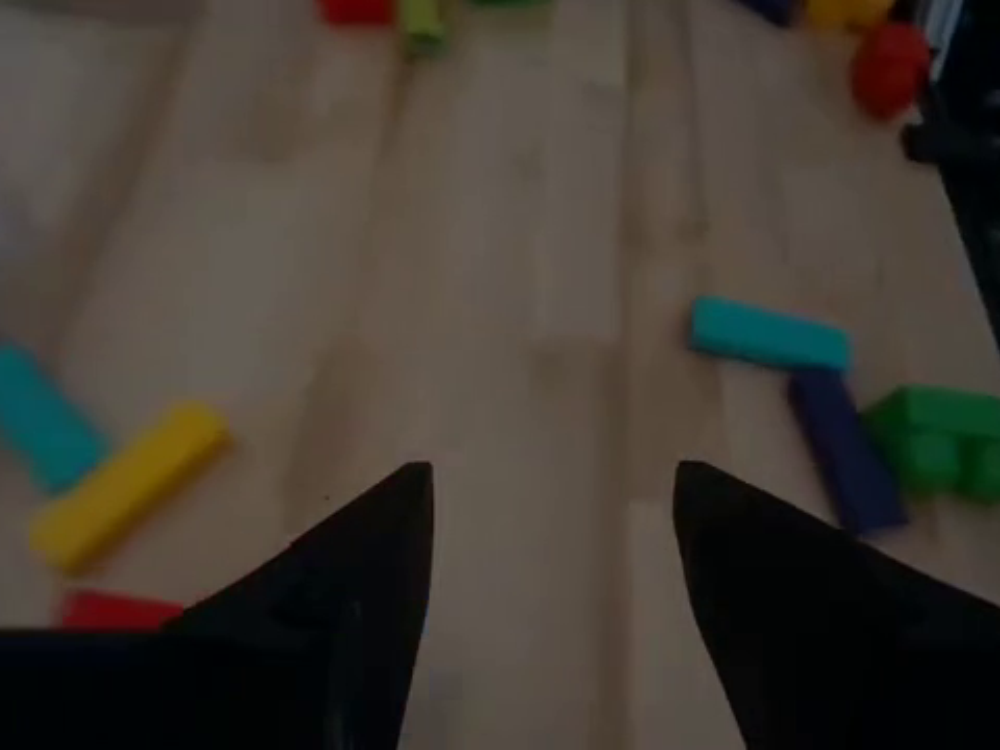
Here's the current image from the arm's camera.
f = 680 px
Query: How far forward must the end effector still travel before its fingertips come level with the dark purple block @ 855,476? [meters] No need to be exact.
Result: 0.16 m
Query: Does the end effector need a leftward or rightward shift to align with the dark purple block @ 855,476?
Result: right
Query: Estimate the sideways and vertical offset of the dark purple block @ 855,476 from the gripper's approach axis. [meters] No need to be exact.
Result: 0.14 m right, 0.08 m down
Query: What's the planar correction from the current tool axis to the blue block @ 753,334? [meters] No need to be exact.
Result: 0.11 m right, 0.03 m down
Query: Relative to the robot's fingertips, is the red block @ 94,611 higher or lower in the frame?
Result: lower
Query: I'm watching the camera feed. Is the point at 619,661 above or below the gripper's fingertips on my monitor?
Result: below
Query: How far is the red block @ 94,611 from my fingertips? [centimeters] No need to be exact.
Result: 18 cm
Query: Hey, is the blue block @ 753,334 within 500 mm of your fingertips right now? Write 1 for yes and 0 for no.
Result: 1
